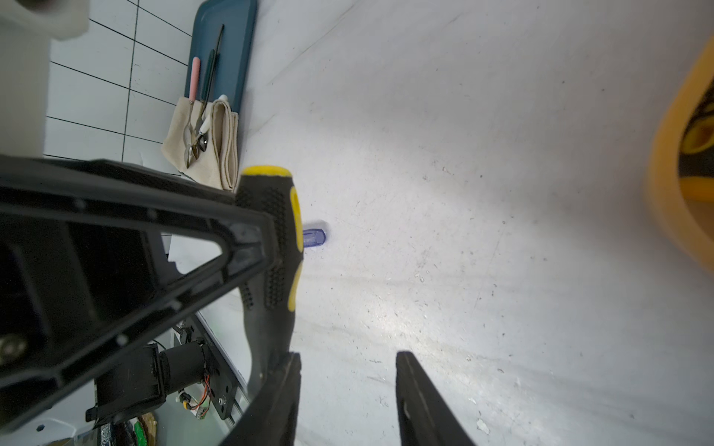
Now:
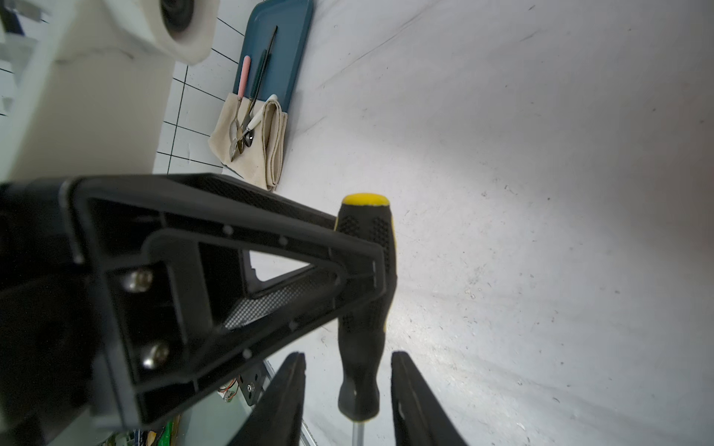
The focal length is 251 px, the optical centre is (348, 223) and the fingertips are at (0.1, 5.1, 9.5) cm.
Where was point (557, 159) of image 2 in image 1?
[486, 137]
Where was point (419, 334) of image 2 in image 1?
[377, 323]
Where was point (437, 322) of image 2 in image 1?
[392, 309]
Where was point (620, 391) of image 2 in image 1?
[554, 354]
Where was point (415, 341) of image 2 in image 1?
[374, 331]
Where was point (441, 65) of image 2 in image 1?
[378, 53]
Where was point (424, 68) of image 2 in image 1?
[363, 57]
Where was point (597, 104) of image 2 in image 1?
[516, 80]
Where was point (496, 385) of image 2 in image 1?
[448, 365]
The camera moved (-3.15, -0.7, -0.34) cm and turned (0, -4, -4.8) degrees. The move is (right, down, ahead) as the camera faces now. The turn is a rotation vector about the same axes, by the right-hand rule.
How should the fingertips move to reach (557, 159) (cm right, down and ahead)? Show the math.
Match in image 1: (486, 137)
Lens distortion: small
With the camera's turn undone = (486, 137) rotated by (0, 4, 4.8) degrees = (517, 146)
Shift in x = 517 - 557 = -40 px
Pixels from centre = 517 - 348 = 169 px
Depth = (focal length * move right - pixels from centre * move ahead) / shift = (251 * (-3.15) - 169 * (-0.34)) / (-40) = (-790.65 - (-57.46)) / (-40) = -733.19 / (-40) = 18.3 cm
Right of the camera ~ 15.4 cm
Down from the camera ~ -4.4 cm
Offset = (right, down, depth) - fingertips = (15.4, -4.4, 18.3) - (0.1, 5.1, 9.5) = (15.3, -9.5, 8.8) cm
If I closed now, would that point be between the fingertips? no
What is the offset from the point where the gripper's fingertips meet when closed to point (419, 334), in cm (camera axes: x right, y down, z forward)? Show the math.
Match in image 1: (377, 323)
Lens distortion: small
With the camera's turn undone = (377, 323) rotated by (0, 4, 4.8) degrees = (386, 327)
Shift in x = 386 - 419 = -33 px
Pixels from centre = 386 - 348 = 38 px
Depth = (focal length * move right - pixels from centre * move ahead) / shift = (251 * (-3.15) - 38 * (-0.34)) / (-33) = (-790.65 - (-12.92)) / (-33) = -777.73 / (-33) = 23.6 cm
Right of the camera ~ 6.7 cm
Down from the camera ~ 9.8 cm
Offset = (right, down, depth) - fingertips = (6.7, 9.8, 23.6) - (0.1, 5.1, 9.5) = (6.6, 4.7, 14.1) cm
If I closed now, would that point be between the fingertips? no
